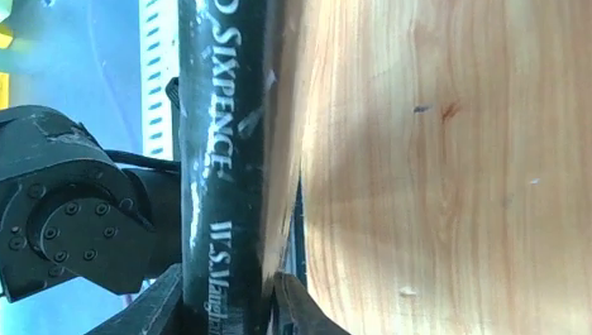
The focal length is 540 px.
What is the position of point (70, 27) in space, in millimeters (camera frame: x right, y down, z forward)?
(-213, -132, 507)

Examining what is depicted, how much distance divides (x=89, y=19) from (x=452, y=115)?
1.192 feet

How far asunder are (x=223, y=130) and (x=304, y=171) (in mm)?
202

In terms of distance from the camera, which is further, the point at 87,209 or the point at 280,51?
the point at 87,209

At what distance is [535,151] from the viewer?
214 millimetres

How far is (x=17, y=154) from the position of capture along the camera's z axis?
22.4 cm

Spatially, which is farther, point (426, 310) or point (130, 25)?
point (130, 25)

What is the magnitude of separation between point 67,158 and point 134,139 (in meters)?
0.196

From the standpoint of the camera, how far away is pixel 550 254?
20.7 cm

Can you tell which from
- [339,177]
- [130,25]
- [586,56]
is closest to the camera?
[586,56]

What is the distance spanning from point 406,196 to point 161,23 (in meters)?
0.239

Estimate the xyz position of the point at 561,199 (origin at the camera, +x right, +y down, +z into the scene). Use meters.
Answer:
(0.097, 0.012, 0.207)

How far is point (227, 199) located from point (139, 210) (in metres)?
0.166

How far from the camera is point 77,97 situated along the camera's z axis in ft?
1.608

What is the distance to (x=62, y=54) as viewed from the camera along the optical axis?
51.7cm

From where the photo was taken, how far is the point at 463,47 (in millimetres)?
238

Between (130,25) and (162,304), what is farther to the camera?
(130,25)

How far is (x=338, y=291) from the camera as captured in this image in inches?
10.76

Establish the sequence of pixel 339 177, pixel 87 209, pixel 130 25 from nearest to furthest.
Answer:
pixel 87 209 → pixel 339 177 → pixel 130 25

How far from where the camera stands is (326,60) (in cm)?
29.0

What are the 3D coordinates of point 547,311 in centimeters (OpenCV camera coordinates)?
(9.4, 5.4, 20.6)

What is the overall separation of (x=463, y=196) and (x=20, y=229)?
185 mm

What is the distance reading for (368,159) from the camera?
0.877 feet
